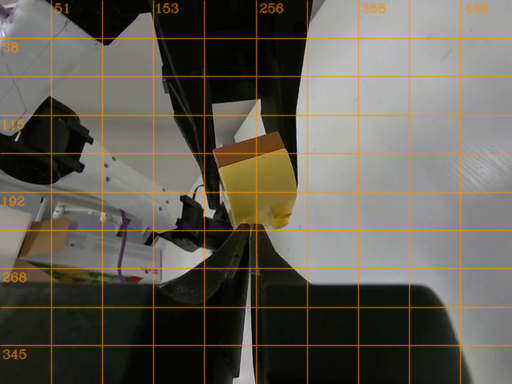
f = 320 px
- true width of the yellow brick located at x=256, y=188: 32 mm.
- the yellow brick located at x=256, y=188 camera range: 138 mm.
